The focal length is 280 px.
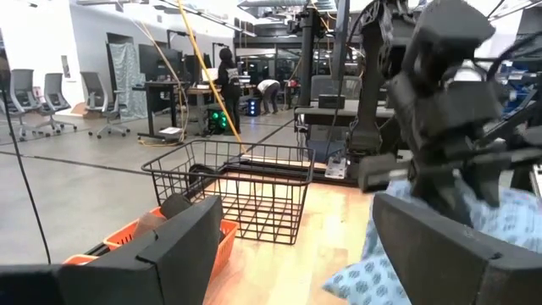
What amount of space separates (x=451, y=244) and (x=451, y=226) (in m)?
0.011

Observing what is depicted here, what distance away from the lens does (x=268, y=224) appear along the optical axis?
0.529m

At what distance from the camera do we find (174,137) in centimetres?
437.5

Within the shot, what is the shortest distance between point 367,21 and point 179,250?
59.4 cm

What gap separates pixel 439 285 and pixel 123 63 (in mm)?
5778

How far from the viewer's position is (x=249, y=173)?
78.6 cm

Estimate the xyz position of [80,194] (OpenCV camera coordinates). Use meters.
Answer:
(-1.783, 0.363, 2.518)

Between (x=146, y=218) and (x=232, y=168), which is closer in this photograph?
(x=146, y=218)

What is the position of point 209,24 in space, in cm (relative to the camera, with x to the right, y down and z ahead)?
(-124.9, -255.5, 535.2)

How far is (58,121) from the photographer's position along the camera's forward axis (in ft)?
15.639

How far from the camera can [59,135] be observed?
4625 mm

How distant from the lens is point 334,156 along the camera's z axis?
2.943ft

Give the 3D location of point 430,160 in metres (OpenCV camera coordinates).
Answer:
(0.153, 0.005, 0.265)

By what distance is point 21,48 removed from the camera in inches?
168.40

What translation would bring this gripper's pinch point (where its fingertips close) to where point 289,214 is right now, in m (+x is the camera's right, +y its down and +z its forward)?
(0.023, 0.105, 0.462)

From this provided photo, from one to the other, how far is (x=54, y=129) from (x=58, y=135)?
23.9 centimetres

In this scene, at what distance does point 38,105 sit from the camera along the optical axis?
4512 mm

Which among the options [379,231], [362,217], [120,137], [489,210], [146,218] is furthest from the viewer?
[120,137]

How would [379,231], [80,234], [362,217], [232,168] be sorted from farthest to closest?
[80,234]
[232,168]
[362,217]
[379,231]

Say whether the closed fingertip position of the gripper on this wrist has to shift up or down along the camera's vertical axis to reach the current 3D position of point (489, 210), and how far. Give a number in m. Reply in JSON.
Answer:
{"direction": "down", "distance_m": 0.034}

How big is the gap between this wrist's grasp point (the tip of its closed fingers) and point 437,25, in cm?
22.9

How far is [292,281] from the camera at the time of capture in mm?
390

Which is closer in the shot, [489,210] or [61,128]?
[489,210]

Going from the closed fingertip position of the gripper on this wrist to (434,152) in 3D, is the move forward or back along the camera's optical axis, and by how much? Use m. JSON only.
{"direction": "forward", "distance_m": 0.150}

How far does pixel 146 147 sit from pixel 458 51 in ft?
14.018

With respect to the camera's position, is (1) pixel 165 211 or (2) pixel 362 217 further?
(2) pixel 362 217

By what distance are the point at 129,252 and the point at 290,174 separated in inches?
27.56
